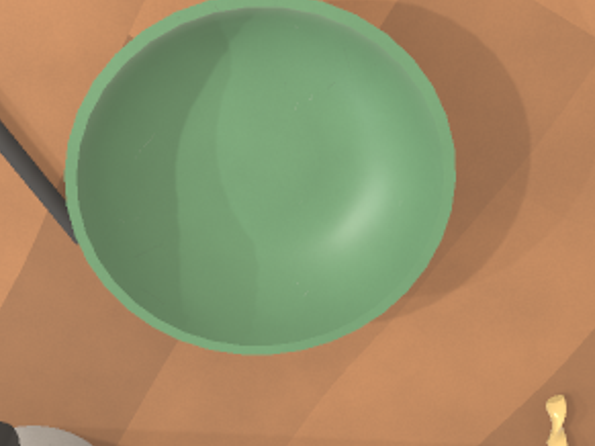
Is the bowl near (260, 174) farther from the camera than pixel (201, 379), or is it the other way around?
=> pixel (201, 379)
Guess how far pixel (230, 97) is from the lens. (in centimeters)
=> 20.9
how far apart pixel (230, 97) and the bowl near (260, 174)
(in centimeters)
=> 2.4
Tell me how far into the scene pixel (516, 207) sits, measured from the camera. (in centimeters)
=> 23.5
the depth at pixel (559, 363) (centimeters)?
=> 26.0
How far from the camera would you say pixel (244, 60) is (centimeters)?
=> 20.4
